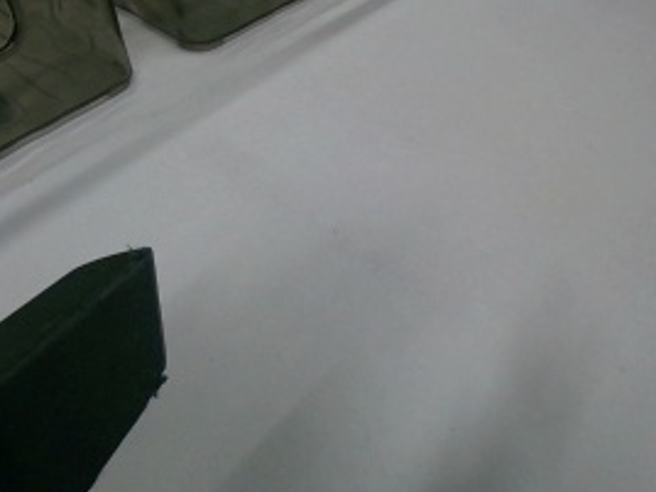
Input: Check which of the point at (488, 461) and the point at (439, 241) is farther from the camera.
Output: The point at (439, 241)
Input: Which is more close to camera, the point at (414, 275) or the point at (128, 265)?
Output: The point at (128, 265)
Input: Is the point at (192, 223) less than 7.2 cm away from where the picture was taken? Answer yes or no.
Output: No
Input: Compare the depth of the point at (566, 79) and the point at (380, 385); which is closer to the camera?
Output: The point at (380, 385)
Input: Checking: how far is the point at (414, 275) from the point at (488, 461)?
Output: Approximately 5.4 cm
